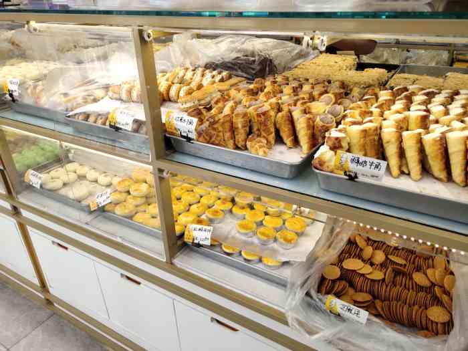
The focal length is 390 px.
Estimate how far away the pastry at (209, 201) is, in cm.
152.4
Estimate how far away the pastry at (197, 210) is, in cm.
143.5
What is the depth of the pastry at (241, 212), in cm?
143.6
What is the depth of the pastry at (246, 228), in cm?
129.6
